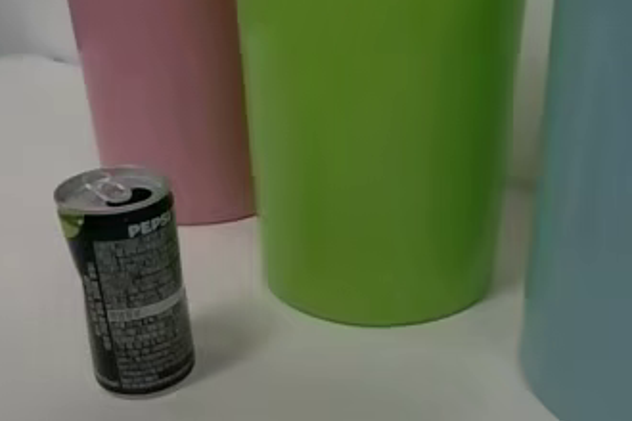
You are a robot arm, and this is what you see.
I'm about to grab the can. How wide is it?
Approx. 0.046 m.
Estimate how far from the lens the can is.
Approx. 0.341 m.
Can u tell how long the can is
Approx. 0.113 m.
